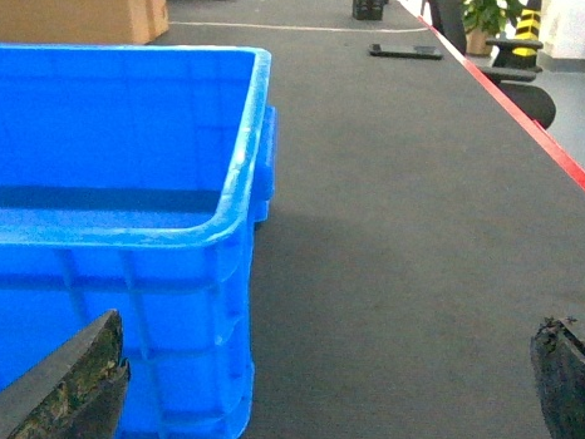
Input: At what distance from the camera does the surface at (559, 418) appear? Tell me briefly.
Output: Maybe 9.2 centimeters.
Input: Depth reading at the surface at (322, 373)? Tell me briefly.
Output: Depth: 37.1 centimeters.
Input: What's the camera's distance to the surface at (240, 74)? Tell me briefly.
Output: Depth: 49.5 centimeters.
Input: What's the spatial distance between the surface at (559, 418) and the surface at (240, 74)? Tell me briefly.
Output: Roughly 45.3 centimeters in a straight line.
